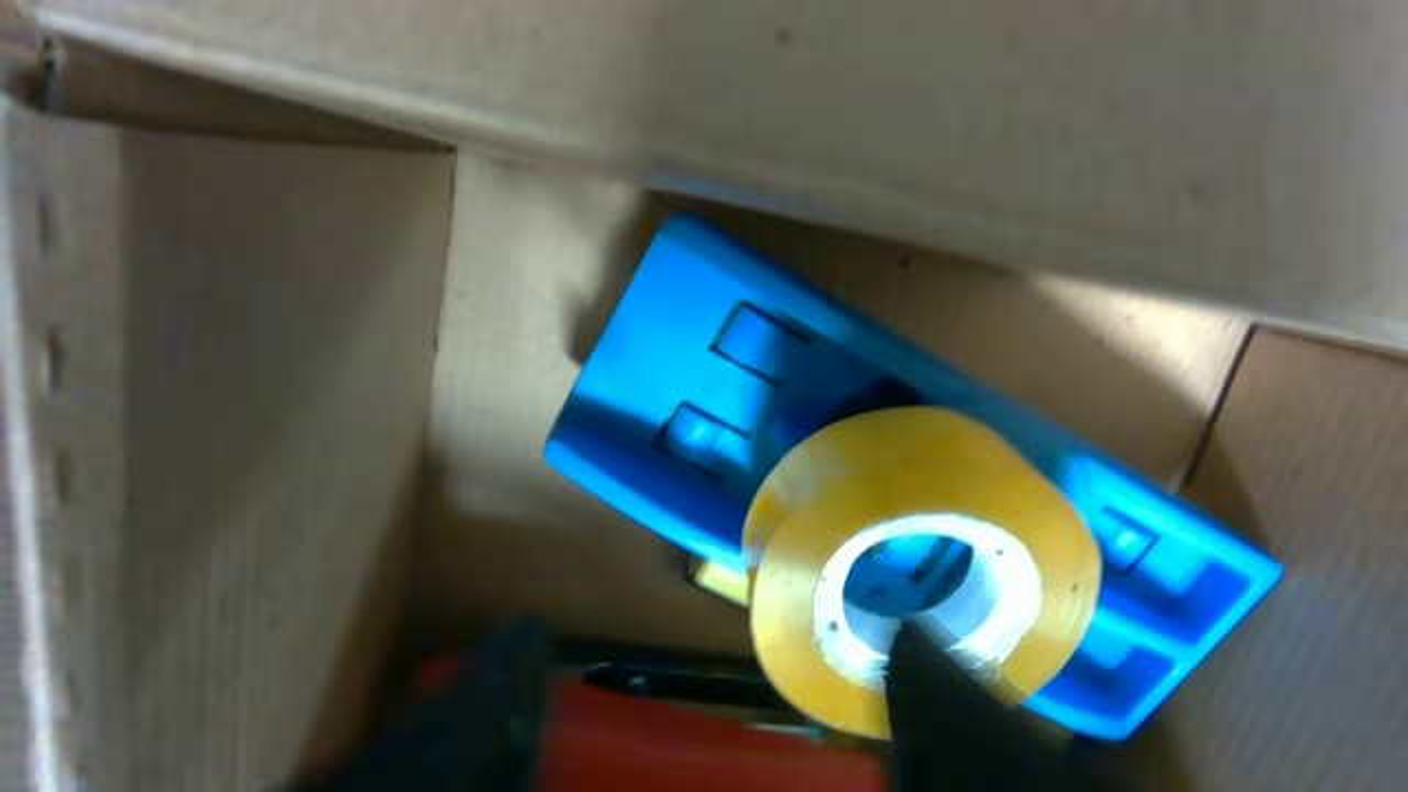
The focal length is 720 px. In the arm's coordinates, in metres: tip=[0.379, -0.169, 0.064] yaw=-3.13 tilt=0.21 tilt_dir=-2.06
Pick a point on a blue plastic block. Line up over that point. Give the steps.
Blue plastic block: pixel (735, 361)
Going straight down, the gripper lands at: (684, 526)
Offset right in the image ≈ 0.009 m
Offset up in the image ≈ 0.029 m
Image right, in the arm's axes = (cos(yaw), sin(yaw)) = (cos(-3.13), sin(-3.13)) = (-1.000, -0.012)
Image up, in the arm's axes = (-sin(yaw), cos(yaw)) = (0.012, -1.000)
Move = offset right × image right + offset up × image up = 0.009 × (-1.000, -0.012) + 0.029 × (0.012, -1.000) = (-0.009, -0.029) m
Goal = tip + move = (0.379, -0.169) + (-0.009, -0.029) = (0.370, -0.198) m
Length of the move = √((-0.009)² + (-0.029)²) = 0.030 m
Lined up before moving (within 0.02 m)? 0.030 ≥ 0.02, so no
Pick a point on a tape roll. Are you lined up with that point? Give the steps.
Tape roll: pixel (907, 474)
Going straight down, the gripper lands at: (684, 526)
Offset right in the image ≈ 0.031 m
Offset up in the image ≈ 0.019 m
Image right, in the arm's axes = (cos(yaw), sin(yaw)) = (cos(-3.13), sin(-3.13)) = (-1.000, -0.012)
Image up, in the arm's axes = (-sin(yaw), cos(yaw)) = (0.012, -1.000)
Move = offset right × image right + offset up × image up = 0.031 × (-1.000, -0.012) + 0.019 × (0.012, -1.000) = (-0.031, -0.019) m
Goal = tip + move = (0.379, -0.169) + (-0.031, -0.019) = (0.348, -0.188) m
Length of the move = √((-0.031)² + (-0.019)²) = 0.036 m
Lined up (within 0.02 m)? 0.036 ≥ 0.02, so no
